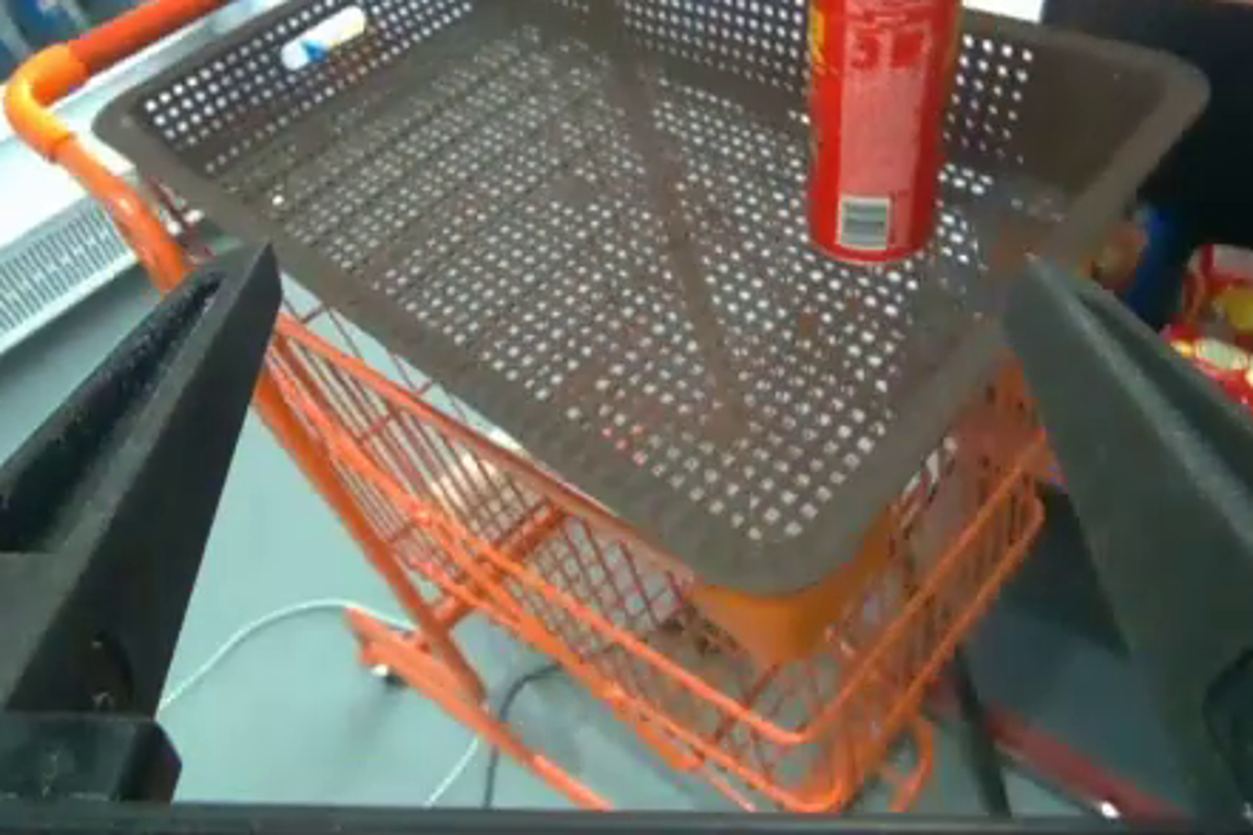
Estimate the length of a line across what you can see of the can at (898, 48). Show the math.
True span ≈ 6.0 cm
Edge pixels: (810, 47), (955, 50)
Span in pixels = √((955 − 810)² + (50 − 47)²) = 145 px
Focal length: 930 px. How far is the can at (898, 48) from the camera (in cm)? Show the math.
Depth = focal length × true span / span in pixels = 930 × 6.0 / 145 = 38.5 cm
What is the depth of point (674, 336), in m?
0.488
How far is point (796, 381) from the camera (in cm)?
45.5
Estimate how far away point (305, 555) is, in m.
1.285
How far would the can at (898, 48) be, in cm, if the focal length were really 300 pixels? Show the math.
Depth = focal length × true span / span in pixels = 300 × 6.0 / 145 = 12.4 cm
